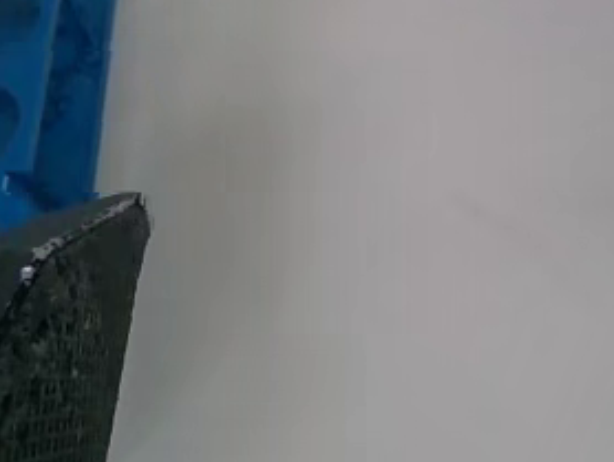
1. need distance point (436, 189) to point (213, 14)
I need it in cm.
approx 9.7 cm
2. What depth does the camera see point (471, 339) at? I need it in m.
Maybe 0.223 m.
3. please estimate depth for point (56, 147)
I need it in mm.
Estimated at 256 mm.
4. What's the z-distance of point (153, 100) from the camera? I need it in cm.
The camera is 27.0 cm from point (153, 100).
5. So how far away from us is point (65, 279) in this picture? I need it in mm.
Somewhere near 79 mm.
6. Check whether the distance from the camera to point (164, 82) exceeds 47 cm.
No.
